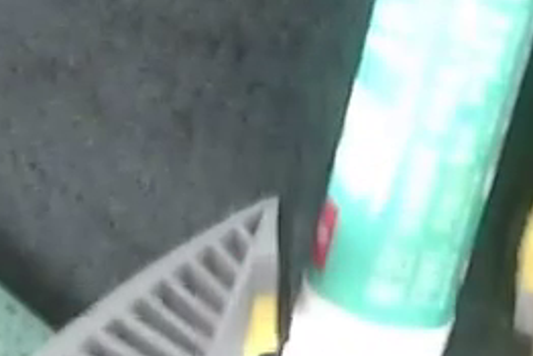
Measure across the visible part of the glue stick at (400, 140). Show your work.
Physical size ≈ 2.2 cm
Edges: (343, 125), (496, 166)
Apparent size = √((496 - 343)² + (166 - 125)²) = 158 px
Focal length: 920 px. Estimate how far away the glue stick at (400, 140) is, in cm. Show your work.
Distance from the camera = focal length × physical size / apparent size = 920 × 2.2 / 158 = 12.8 cm
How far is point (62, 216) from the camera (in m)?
0.163
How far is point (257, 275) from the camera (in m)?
0.118
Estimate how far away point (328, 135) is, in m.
0.147
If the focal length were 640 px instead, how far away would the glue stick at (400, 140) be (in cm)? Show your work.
Distance from the camera = focal length × physical size / apparent size = 640 × 2.2 / 158 = 8.9 cm
